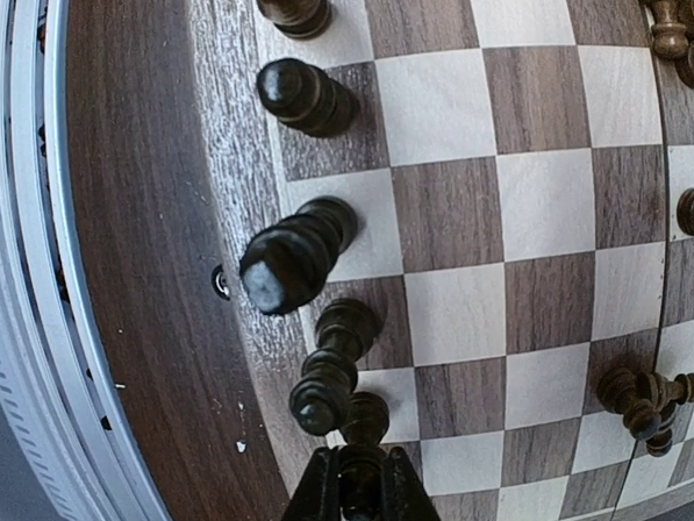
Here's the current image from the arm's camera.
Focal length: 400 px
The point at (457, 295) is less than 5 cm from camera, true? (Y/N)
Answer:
N.
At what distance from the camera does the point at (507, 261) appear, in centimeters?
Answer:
10.7 cm.
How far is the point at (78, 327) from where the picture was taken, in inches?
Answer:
6.5 in.
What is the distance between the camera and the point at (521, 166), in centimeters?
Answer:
10.0 cm.
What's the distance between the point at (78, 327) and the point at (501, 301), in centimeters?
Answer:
18.9 cm.
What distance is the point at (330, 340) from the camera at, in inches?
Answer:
4.0 in.
